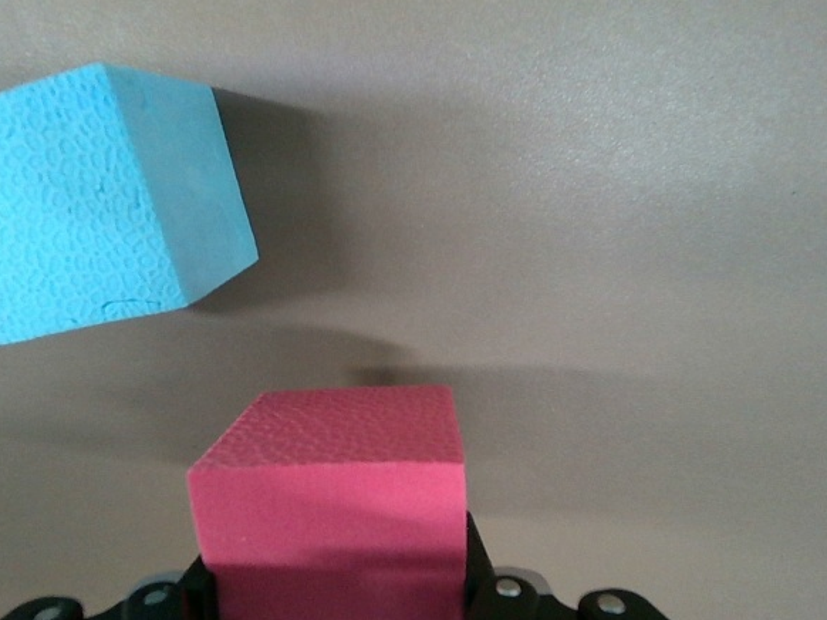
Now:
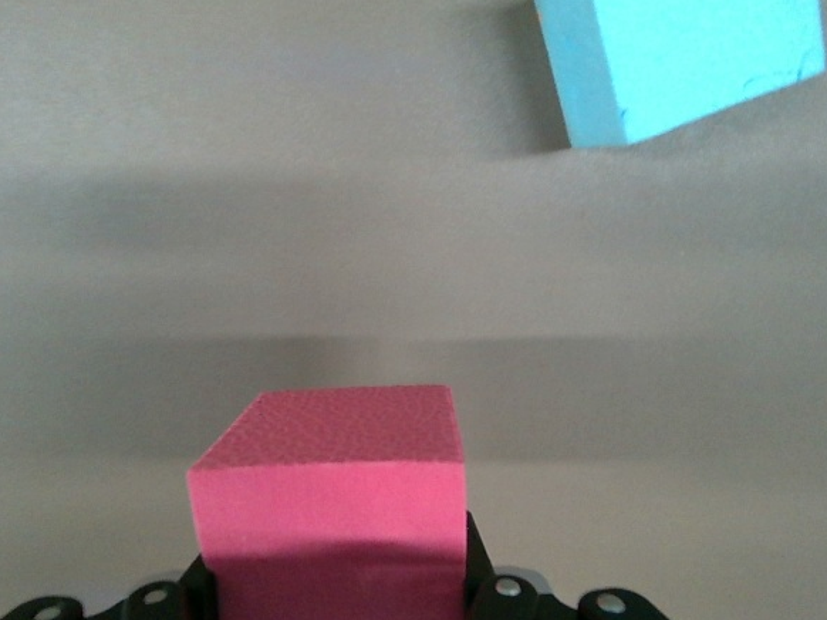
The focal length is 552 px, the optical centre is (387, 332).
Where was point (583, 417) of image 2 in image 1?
[161, 549]
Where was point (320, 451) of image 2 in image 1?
moved
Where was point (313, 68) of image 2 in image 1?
out of view
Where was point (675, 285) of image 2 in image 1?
hidden
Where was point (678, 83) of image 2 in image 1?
[24, 290]
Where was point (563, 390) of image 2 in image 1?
[138, 520]
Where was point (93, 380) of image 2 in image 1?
out of view
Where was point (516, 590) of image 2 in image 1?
on the gripper
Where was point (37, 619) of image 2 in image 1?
on the gripper
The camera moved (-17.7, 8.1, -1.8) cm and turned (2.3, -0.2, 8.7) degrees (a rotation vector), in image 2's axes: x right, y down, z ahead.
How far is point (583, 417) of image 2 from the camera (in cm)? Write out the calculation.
In image 1: (161, 549)
Lens distortion: small
With the camera's turn undone = (161, 549) rotated by (-2.3, 0.2, -8.7) degrees = (197, 607)
Parallax in x = 197 − 583 = -386 px
Pixels from centre = 197 − 387 = -190 px
Depth = (focal length × move right − pixels from centre × move ahead) ÷ parallax = (552 × (-17.7) − (-190) × (-1.8)) ÷ (-386) = (-9770.4 − 342) ÷ (-386) = -10112.4 ÷ (-386) = 26.2 cm
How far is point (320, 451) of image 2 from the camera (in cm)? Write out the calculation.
In image 1: it moved, so can't triangulate
Estimated depth ≈ 11.4 cm
